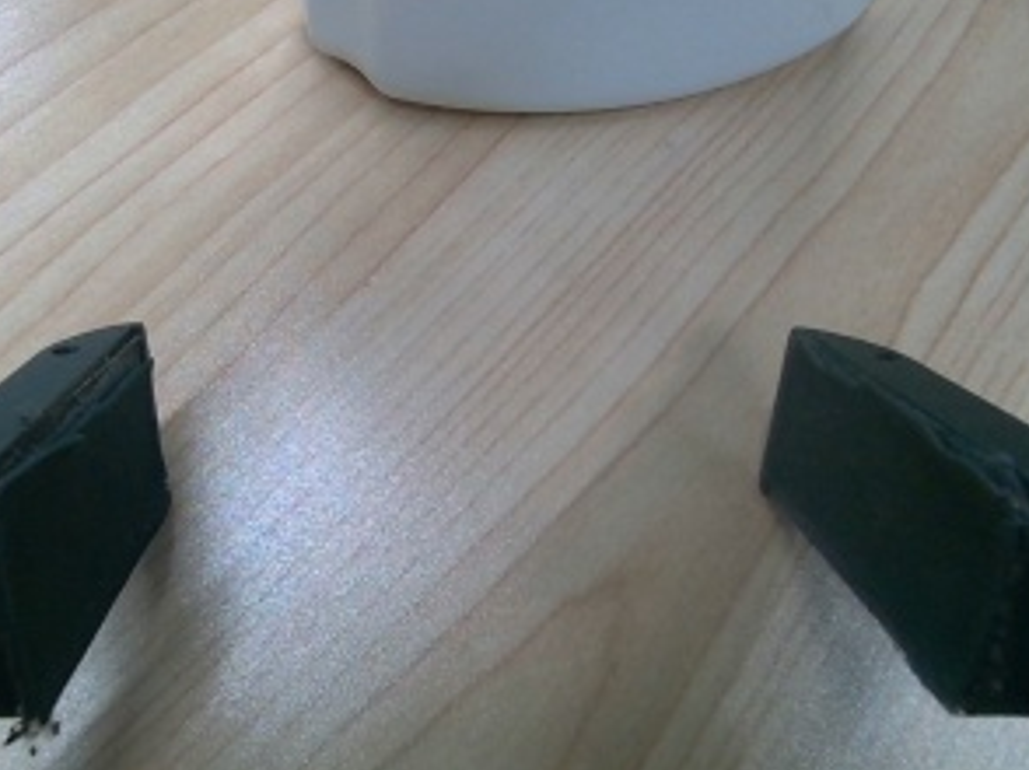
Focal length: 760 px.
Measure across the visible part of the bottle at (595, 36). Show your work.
Real span: about 9.3 cm
Endpoints: (309, 36), (834, 36)
Span in the image = 834 - 309 = 525 px
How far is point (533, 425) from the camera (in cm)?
10.6
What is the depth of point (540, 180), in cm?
12.3
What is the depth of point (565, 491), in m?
0.10
